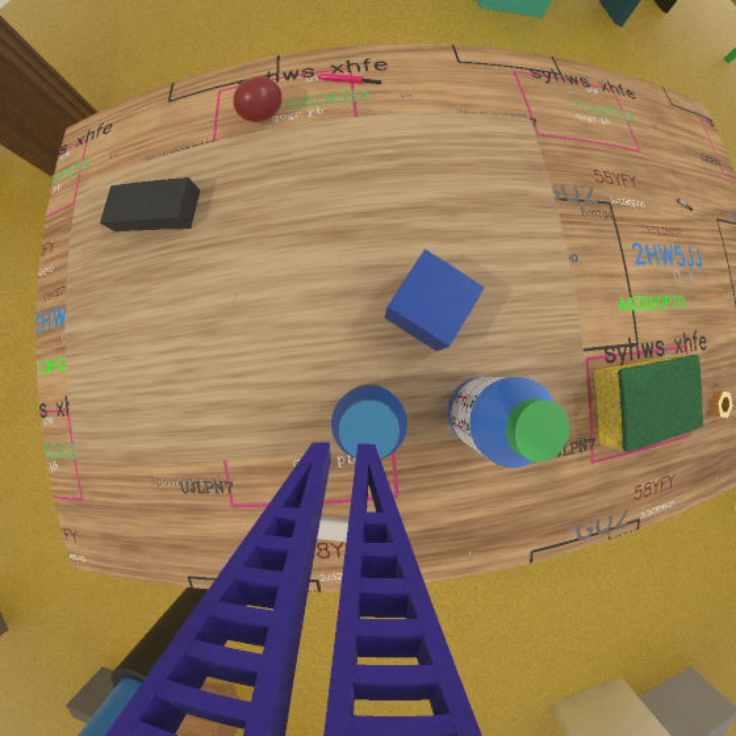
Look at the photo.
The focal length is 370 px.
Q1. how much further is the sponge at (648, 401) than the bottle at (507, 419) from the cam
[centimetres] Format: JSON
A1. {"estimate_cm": 5.3}

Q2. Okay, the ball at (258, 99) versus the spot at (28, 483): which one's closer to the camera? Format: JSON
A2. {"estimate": "ball at (258, 99)"}

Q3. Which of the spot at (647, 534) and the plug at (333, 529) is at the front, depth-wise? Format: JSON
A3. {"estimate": "plug at (333, 529)"}

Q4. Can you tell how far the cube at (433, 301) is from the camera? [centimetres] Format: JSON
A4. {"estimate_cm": 22.6}

